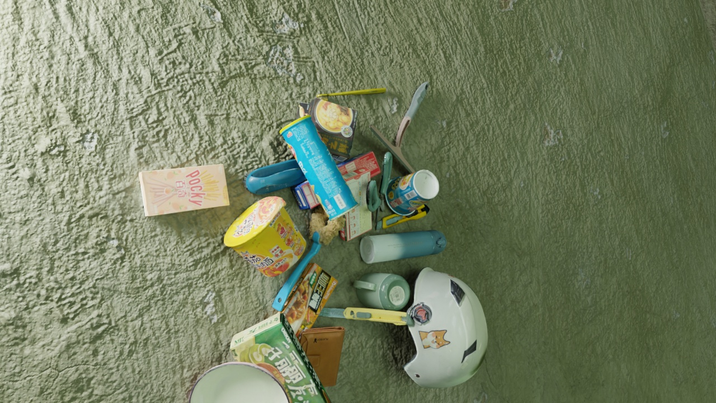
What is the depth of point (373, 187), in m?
1.140
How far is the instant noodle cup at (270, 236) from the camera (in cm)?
101.5
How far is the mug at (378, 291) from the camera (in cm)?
115.2
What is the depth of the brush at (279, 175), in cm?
106.3
